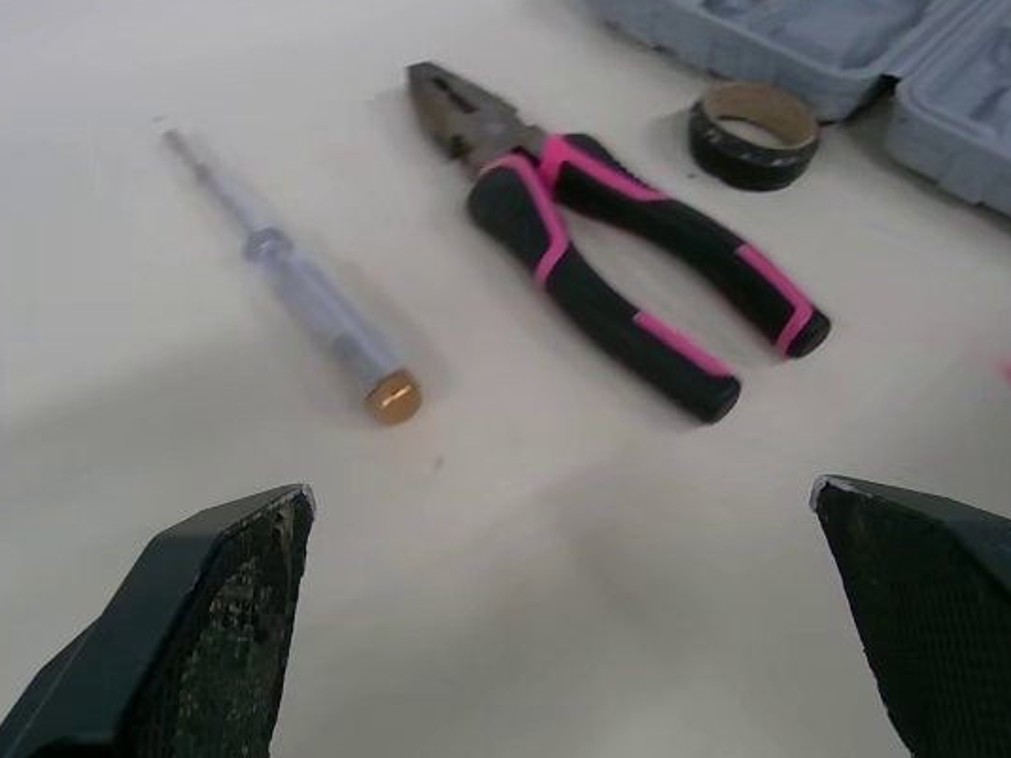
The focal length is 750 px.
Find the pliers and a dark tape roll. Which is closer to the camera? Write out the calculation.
Pliers: at (522, 167), depth ≈ 20.5 cm
Dark tape roll: at (745, 163), depth ≈ 22.7 cm
Depths: 20.5 < 22.7
Answer: pliers
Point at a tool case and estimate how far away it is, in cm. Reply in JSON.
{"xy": [993, 59], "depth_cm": 24.7}
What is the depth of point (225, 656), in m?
0.071
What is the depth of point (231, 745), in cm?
7.2
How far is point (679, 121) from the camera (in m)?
0.244
